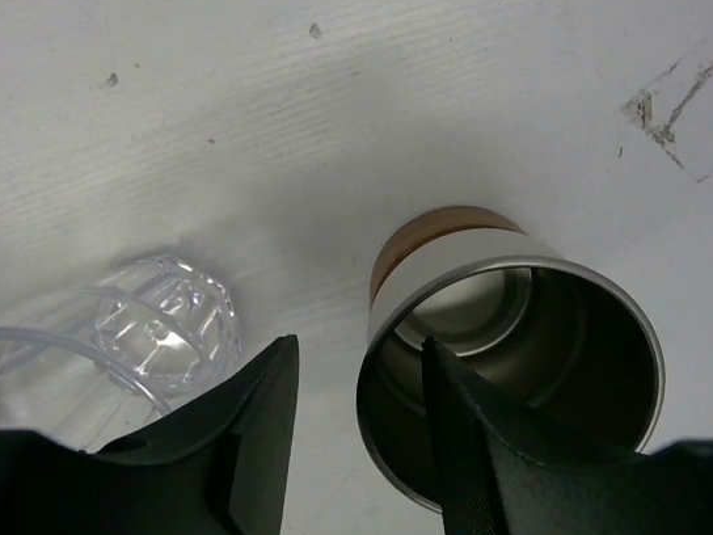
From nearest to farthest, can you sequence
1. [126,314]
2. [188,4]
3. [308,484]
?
[188,4] < [126,314] < [308,484]

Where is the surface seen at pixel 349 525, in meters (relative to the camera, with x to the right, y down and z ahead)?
(-0.004, 0.126, 0.252)

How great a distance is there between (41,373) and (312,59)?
0.580 ft

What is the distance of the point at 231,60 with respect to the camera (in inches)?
7.25

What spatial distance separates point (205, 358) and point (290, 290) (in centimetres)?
4.9

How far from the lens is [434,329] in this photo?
21.1 centimetres

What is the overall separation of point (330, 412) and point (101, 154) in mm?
142

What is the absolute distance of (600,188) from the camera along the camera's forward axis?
0.653 ft

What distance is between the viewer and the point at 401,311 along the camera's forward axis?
133 mm

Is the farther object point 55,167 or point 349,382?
point 349,382

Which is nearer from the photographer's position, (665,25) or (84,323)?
(665,25)

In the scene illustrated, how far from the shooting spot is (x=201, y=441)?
0.226 feet

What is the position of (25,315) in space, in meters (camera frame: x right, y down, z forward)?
(-0.139, 0.020, 0.216)

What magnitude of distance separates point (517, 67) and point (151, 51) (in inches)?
5.18

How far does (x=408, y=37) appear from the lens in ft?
0.60

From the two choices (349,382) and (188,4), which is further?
(349,382)

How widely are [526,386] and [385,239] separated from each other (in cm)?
7.6

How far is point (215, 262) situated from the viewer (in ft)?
0.68

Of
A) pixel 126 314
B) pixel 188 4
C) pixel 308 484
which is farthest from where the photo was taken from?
pixel 308 484

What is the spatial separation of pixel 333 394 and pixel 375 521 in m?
0.07

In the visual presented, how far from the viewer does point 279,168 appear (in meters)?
0.20

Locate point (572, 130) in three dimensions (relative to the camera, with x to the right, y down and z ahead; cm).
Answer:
(8.1, -5.1, 19.2)

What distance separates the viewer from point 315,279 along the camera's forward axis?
21.1cm
